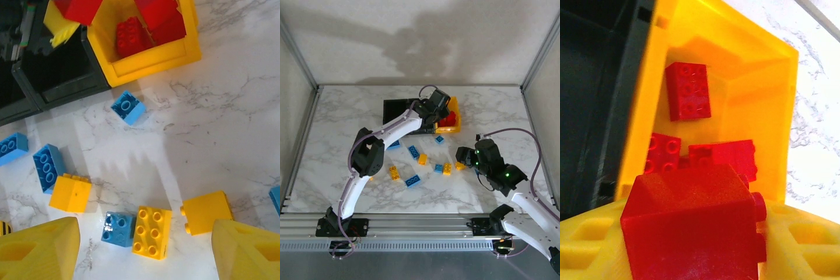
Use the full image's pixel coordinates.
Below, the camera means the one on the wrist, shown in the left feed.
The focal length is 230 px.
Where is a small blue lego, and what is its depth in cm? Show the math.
Location: (118, 228)
Edges: (115, 244), (122, 212)
Size in pixels = sqrt((122 - 115)^2 + (244 - 212)^2) = 33 px
Physical size ≈ 3.3 cm
Depth = focal length * physical size / size in pixels = 230 * 3.3 / 33 = 23.0 cm
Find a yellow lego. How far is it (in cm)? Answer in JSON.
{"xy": [153, 231], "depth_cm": 22.8}
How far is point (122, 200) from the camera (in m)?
0.275
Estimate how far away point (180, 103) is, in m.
0.284
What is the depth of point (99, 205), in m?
0.287
